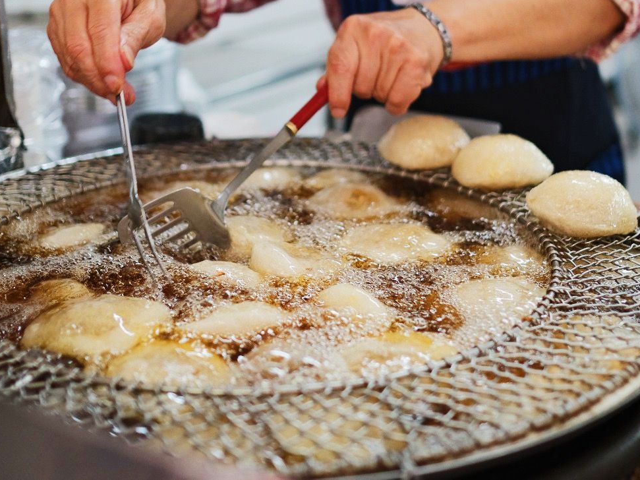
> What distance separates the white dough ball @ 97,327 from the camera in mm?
893 millimetres.
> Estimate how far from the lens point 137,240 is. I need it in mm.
1048 millimetres.
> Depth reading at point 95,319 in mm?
898 millimetres.
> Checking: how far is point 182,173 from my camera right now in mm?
1234 millimetres.
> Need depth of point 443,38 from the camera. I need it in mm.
1199 millimetres.
